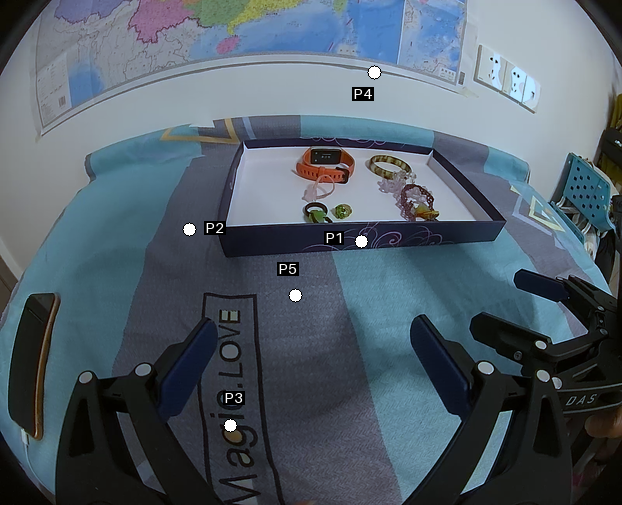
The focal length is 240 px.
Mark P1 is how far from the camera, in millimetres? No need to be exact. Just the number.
194
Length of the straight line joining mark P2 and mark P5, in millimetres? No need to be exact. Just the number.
124
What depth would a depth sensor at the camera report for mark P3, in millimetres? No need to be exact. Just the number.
100
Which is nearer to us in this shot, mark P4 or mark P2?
mark P2
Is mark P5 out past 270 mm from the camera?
no
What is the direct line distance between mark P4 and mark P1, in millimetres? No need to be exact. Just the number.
316
